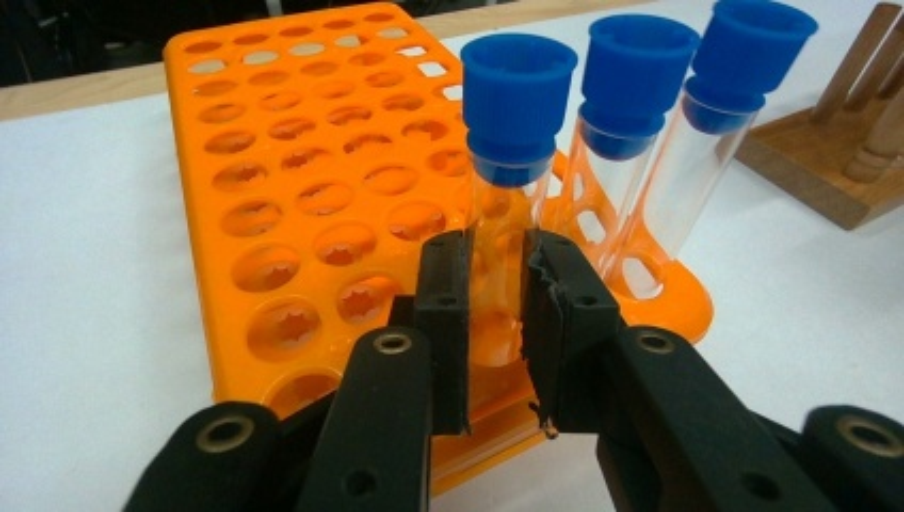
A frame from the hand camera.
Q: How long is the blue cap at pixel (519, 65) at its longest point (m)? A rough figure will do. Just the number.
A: 0.02
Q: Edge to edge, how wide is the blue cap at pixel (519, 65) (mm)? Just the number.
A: 13
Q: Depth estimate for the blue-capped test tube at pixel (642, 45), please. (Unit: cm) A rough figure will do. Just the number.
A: 7
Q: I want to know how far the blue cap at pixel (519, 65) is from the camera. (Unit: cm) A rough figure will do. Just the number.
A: 6
